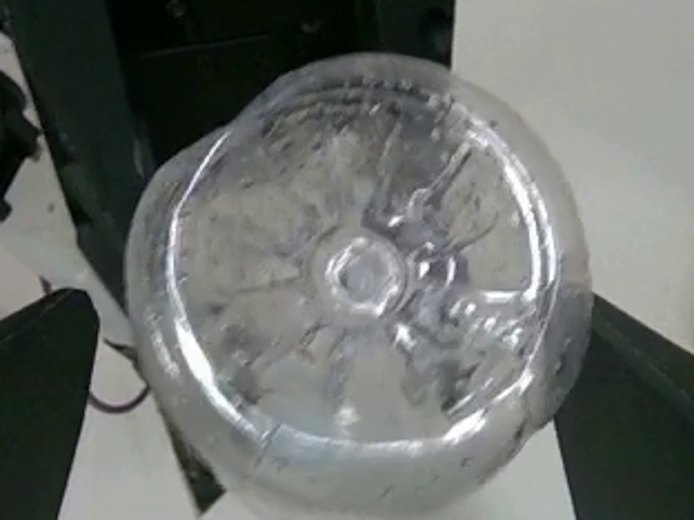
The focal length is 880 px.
Camera-to-spot at <663, 461> range?
Answer: 9.2 cm
The spot at <688, 138> — depth?
Answer: 69.0 cm
Depth comparison between the spot at <574, 105> and the spot at <316, 38>: which is farther?
Answer: the spot at <574, 105>
Is the spot at <76, 361> farther from the camera than the spot at <285, 216>?
Answer: yes
Can you tell how far the spot at <254, 450> is from the camera?
Answer: 11.5 cm
